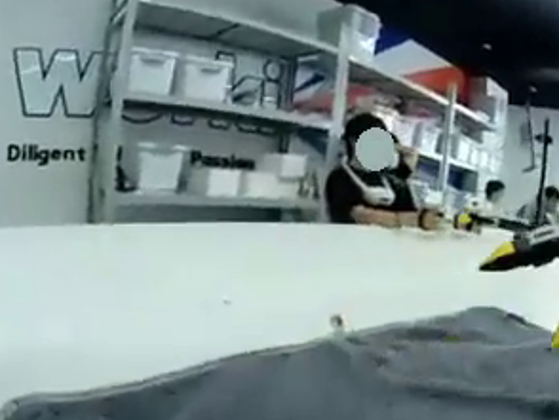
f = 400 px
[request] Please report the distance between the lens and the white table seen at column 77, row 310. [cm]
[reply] The depth is 42.4 centimeters.
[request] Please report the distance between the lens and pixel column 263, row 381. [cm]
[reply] The depth is 31.4 centimeters.
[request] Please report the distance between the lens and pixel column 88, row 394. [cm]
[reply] The depth is 25.4 centimeters.
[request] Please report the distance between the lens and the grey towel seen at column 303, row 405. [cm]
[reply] The depth is 27.8 centimeters.
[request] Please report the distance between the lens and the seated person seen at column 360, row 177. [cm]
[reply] The depth is 186.4 centimeters.
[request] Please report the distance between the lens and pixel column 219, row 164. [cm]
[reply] The depth is 303.8 centimeters.
